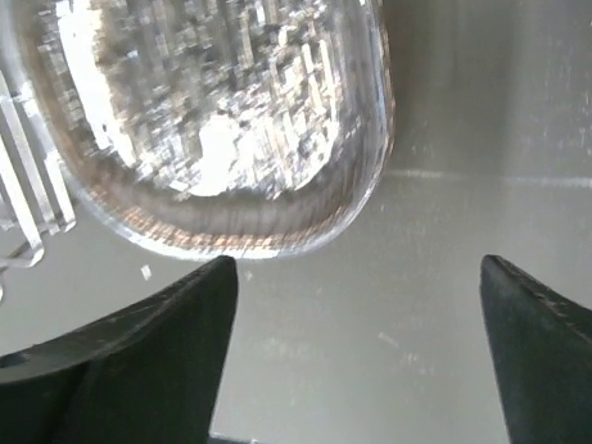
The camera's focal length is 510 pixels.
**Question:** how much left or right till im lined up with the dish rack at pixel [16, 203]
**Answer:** 191 millimeters left

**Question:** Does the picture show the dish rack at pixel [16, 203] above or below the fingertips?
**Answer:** above

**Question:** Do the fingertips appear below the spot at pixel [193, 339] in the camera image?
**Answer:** no

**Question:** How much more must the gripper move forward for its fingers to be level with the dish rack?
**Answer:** 94 millimeters

